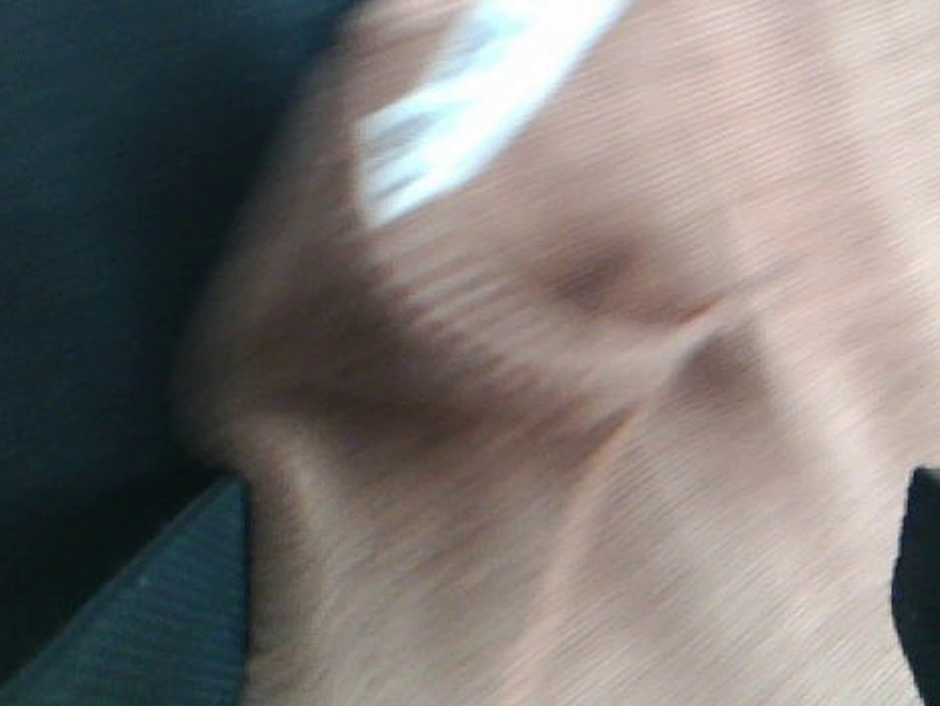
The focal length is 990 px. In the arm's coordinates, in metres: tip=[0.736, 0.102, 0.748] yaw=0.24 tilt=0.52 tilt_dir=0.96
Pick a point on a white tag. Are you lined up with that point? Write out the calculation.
White tag: pixel (528, 31)
Going straight down, the gripper lands at: (515, 502)
Error right in the picture ≈ 0.002 m
Error up in the picture ≈ 0.065 m
Picture right, in the arm's axes = (cos(yaw), sin(yaw)) = (cos(0.24), sin(0.24)) = (0.971, 0.238)
Picture up, in the arm's axes = (-sin(yaw), cos(yaw)) = (-0.238, 0.971)
Move = error right · picture right + error up · picture up = 0.002 · (0.971, 0.238) + 0.065 · (-0.238, 0.971) = (-0.014, 0.064) m
New position = tip + move = (0.736, 0.102) + (-0.014, 0.064) = (0.722, 0.166) m
Distance to move = √((-0.014)² + 0.064²) = 0.066 m
Lined up (within 0.02 m)? 0.066 ≥ 0.02, so no
